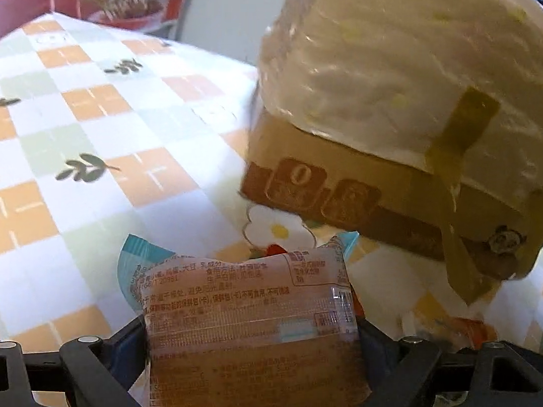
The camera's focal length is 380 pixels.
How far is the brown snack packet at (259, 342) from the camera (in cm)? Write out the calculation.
Physical size ≈ 7.1 cm
Opposite edges: (148, 352), (358, 334)
Size in pixels = √((358 − 148)² + (352 − 334)²) = 211 px
Depth = focal length × physical size ÷ size in pixels = 380 × 7.1 ÷ 211 = 12.8 cm
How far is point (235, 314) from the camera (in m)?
0.12
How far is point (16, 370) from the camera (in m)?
0.07
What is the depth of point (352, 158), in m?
0.24
